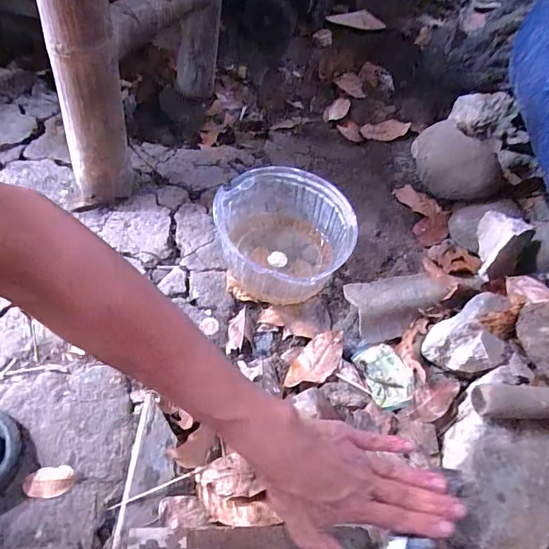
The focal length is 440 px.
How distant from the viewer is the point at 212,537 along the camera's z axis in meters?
0.390

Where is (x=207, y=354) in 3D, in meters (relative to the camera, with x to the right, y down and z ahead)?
(-0.048, 0.057, 0.310)

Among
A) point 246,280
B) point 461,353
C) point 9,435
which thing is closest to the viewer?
point 9,435

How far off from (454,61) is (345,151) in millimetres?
536

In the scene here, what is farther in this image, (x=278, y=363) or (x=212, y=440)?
(x=278, y=363)

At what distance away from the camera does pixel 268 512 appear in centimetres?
42.7

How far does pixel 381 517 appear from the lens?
36.0 cm

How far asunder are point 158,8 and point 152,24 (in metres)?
0.030

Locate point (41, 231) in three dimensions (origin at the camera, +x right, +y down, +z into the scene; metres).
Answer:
(-0.140, -0.026, 0.260)

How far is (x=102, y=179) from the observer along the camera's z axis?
2.081 feet

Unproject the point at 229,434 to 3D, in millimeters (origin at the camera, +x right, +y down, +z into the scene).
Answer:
(-33, 118, 319)

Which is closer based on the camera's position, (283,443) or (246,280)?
(283,443)

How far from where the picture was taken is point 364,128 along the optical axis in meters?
0.954

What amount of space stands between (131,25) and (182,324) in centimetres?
55.7

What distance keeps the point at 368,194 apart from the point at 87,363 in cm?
52.3

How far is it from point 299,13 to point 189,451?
116.2 centimetres

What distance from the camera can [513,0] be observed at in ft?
3.729

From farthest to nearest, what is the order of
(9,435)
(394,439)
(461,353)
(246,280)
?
1. (246,280)
2. (461,353)
3. (9,435)
4. (394,439)

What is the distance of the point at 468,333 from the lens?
495mm

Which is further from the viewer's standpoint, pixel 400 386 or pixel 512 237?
pixel 512 237

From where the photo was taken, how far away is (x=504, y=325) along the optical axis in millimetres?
487

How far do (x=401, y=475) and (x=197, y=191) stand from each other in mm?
507

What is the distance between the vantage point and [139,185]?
2.367 ft
